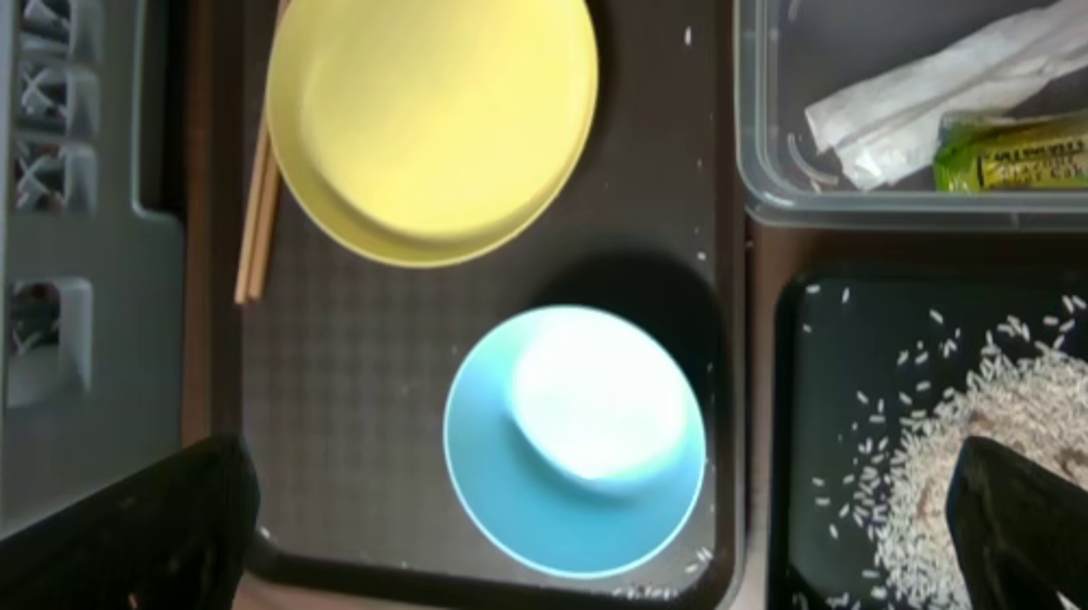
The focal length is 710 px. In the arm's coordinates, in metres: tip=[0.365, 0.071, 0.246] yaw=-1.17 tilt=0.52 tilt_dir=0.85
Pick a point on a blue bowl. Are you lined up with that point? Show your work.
Blue bowl: at (578, 532)
Where the gripper would land: (724, 332)
Offset right in the picture ≈ -0.066 m
Offset up in the picture ≈ -0.095 m
Picture right, in the arm's axes = (cos(yaw), sin(yaw)) = (cos(-1.17), sin(-1.17)) = (0.390, -0.921)
Picture up, in the arm's axes = (-sin(yaw), cos(yaw)) = (0.921, 0.390)
Move = offset right × picture right + offset up × picture up = -0.066 × (0.390, -0.921) + (-0.095) × (0.921, 0.390) = (-0.113, 0.024) m
Target = tip + move = (0.365, 0.071) + (-0.113, 0.024) = (0.252, 0.095) m
Distance to move = √((-0.113)² + 0.024²) = 0.116 m
Lined up (within 0.02 m)? 0.116 ≥ 0.02, so no
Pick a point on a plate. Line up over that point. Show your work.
Plate: at (433, 81)
Where the gripper would land: (724, 332)
Offset right in the picture ≈ -0.154 m
Offset up in the picture ≈ 0.131 m
Picture right, in the arm's axes = (cos(yaw), sin(yaw)) = (cos(-1.17), sin(-1.17)) = (0.390, -0.921)
Picture up, in the arm's axes = (-sin(yaw), cos(yaw)) = (0.921, 0.390)
Move = offset right × picture right + offset up × picture up = -0.154 × (0.390, -0.921) + 0.131 × (0.921, 0.390) = (0.061, 0.193) m
Target = tip + move = (0.365, 0.071) + (0.061, 0.193) = (0.426, 0.264) m
Distance to move = √(0.061² + 0.193²) = 0.202 m
Already lined up (within 0.02 m)? 0.202 ≥ 0.02, so no
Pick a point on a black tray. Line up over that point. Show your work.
Black tray: at (346, 350)
Where the gripper would land: (724, 332)
Offset right in the picture ≈ -0.208 m
Offset up in the picture ≈ -0.016 m
Picture right, in the arm's axes = (cos(yaw), sin(yaw)) = (cos(-1.17), sin(-1.17)) = (0.390, -0.921)
Picture up, in the arm's axes = (-sin(yaw), cos(yaw)) = (0.921, 0.390)
Move = offset right × picture right + offset up × picture up = -0.208 × (0.390, -0.921) + (-0.016) × (0.921, 0.390) = (-0.096, 0.185) m
Target = tip + move = (0.365, 0.071) + (-0.096, 0.185) = (0.269, 0.256) m
Distance to move = √((-0.096)² + 0.185²) = 0.208 m
Already lined up (within 0.02 m)? 0.208 ≥ 0.02, so no
